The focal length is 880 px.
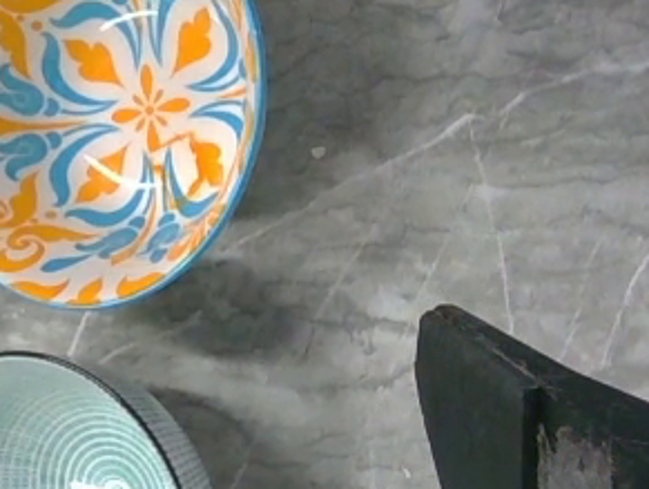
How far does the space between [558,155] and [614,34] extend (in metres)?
0.03

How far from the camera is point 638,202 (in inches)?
9.43

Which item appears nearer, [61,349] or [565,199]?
[565,199]

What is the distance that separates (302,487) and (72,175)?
0.410ft

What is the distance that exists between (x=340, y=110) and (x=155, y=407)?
0.339 feet

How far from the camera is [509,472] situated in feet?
0.38

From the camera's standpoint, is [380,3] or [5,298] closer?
[380,3]

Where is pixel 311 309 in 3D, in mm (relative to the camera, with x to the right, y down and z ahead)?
(-5, 20, 274)

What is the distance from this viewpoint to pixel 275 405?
0.28 m

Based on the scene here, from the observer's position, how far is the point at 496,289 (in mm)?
254

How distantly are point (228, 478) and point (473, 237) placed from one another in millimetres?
112

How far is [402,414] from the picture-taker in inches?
10.45

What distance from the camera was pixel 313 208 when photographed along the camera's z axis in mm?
271

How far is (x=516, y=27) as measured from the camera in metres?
0.25

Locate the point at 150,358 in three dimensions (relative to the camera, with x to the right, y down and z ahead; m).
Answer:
(-0.060, 0.039, 0.296)

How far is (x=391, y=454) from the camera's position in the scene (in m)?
0.27

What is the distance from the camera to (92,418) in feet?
0.94

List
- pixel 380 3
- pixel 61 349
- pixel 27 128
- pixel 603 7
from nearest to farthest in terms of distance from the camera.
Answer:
pixel 603 7 → pixel 380 3 → pixel 27 128 → pixel 61 349

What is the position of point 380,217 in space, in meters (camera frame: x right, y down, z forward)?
(0.016, -0.008, 0.264)

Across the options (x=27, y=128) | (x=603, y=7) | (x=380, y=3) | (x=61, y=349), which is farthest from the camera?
(x=61, y=349)

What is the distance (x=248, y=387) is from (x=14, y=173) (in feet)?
0.34

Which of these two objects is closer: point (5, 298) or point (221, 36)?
point (221, 36)

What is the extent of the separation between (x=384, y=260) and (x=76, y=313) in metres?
0.12
